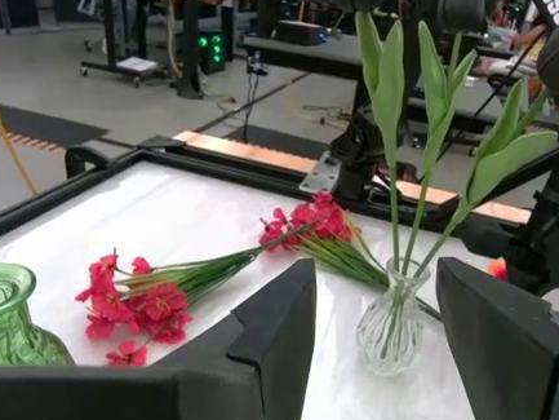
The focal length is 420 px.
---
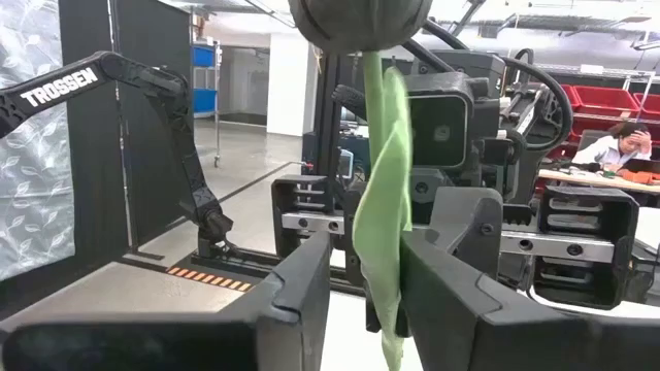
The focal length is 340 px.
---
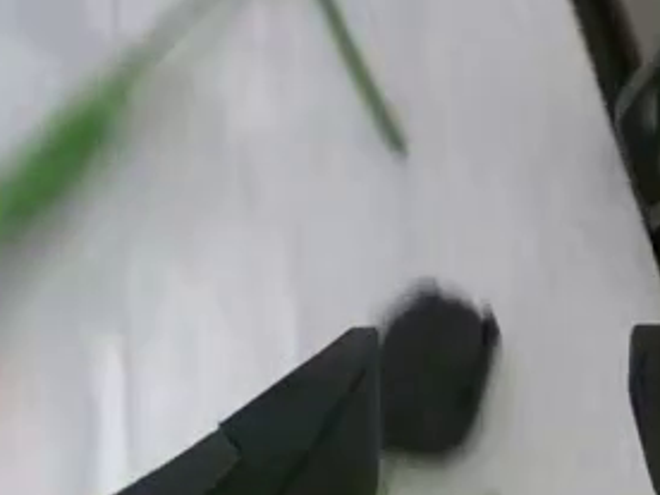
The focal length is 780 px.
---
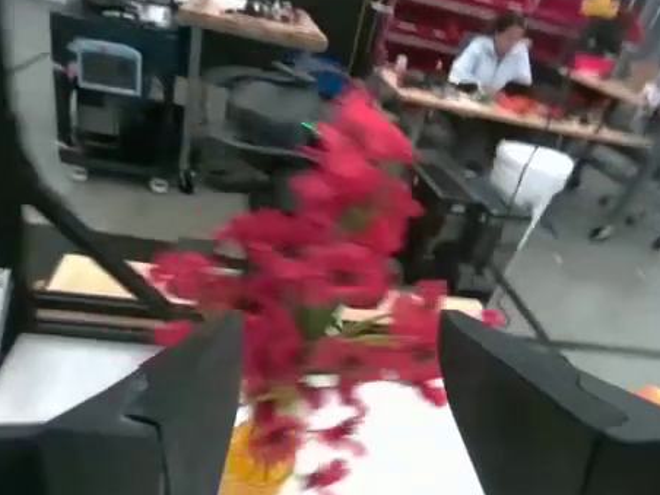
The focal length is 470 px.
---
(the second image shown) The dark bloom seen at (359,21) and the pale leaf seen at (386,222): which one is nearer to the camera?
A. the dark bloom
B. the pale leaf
A.
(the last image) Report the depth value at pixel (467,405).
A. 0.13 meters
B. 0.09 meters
B.
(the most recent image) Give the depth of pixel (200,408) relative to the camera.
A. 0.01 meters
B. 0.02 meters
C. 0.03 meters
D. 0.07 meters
D.
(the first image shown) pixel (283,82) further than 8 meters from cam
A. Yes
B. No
B.
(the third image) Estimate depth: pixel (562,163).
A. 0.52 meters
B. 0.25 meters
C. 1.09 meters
B.
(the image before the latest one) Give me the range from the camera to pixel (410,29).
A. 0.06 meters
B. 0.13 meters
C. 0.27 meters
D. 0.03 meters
C.
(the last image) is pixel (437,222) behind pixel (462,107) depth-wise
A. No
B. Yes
A.
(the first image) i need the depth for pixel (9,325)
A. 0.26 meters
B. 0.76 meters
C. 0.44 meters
A.
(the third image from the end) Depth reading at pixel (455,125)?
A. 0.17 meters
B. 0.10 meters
A.
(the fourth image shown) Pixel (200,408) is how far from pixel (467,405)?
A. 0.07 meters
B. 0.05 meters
B.
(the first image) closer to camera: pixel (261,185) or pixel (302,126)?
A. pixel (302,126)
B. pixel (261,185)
B.
